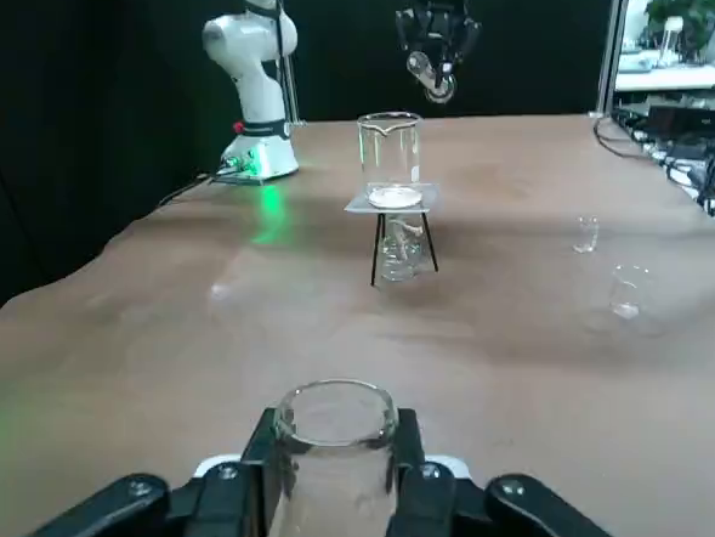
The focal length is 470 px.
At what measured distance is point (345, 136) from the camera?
1633 millimetres

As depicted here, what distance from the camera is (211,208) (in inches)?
43.94

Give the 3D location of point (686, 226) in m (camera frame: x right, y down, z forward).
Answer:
(0.608, -0.078, 0.846)

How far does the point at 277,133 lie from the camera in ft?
4.054

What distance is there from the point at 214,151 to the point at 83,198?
469 mm

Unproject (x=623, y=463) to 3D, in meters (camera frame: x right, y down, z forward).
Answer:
(0.251, 0.184, 0.435)

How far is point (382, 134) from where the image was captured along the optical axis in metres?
0.646

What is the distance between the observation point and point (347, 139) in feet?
5.290

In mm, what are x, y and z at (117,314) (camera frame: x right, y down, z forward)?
(-376, 71, 742)

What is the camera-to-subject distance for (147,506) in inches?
3.89

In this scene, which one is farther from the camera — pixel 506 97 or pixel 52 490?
pixel 506 97

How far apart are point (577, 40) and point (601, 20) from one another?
8.8 centimetres

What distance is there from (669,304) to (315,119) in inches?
59.68

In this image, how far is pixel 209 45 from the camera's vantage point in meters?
1.072

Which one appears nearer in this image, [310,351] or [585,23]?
[310,351]

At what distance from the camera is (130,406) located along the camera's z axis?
0.559 m

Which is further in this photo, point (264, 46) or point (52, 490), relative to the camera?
point (264, 46)

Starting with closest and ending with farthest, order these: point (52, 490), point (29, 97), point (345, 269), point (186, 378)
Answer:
point (52, 490), point (186, 378), point (345, 269), point (29, 97)

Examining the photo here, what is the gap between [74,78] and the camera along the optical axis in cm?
95.5

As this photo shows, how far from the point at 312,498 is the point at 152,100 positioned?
4.026 feet

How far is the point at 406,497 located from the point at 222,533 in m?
0.038

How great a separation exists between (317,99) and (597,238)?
4.288 ft

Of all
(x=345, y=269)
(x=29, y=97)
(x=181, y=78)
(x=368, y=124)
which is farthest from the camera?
(x=181, y=78)
